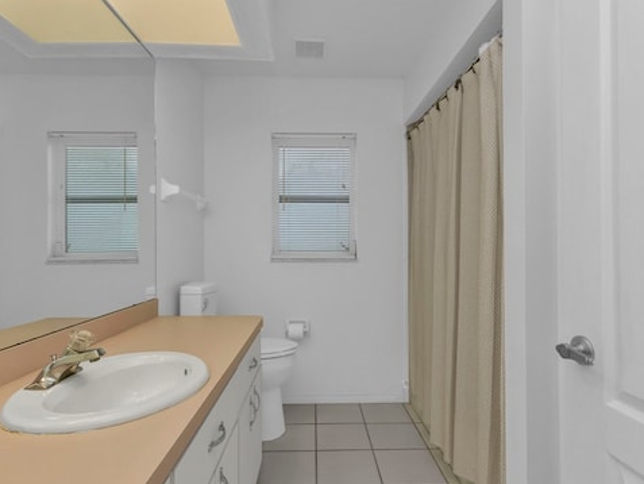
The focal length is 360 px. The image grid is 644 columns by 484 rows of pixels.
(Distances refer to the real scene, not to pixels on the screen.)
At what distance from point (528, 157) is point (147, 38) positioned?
1810 mm

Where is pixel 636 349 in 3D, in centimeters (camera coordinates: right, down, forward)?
(71, 24, 81)

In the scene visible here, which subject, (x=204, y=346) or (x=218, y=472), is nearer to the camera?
(x=218, y=472)

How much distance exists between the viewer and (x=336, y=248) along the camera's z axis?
9.40 ft

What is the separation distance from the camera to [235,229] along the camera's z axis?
2.75m

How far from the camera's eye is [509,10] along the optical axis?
124 centimetres

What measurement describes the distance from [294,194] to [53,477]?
242 cm

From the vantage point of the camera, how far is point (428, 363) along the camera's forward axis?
2270mm

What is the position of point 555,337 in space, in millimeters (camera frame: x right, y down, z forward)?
(734, 300, 1128)

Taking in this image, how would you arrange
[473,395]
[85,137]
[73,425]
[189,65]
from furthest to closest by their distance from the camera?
[189,65] → [473,395] → [85,137] → [73,425]

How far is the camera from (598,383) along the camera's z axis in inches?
36.1

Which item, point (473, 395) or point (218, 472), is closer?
point (218, 472)

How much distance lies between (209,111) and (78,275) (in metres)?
1.83

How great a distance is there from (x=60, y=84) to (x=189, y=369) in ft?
3.33

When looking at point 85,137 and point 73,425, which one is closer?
point 73,425

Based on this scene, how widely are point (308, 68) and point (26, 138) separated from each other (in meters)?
1.97

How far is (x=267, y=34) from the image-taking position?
6.15 ft

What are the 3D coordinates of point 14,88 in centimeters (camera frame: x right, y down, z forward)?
(-87, -43, 103)

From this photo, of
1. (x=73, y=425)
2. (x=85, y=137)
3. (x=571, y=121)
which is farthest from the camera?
(x=85, y=137)

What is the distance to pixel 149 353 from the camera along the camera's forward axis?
120 centimetres

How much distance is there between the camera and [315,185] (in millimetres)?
2878

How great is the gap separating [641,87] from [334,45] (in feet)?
6.18

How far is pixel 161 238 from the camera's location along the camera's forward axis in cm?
201
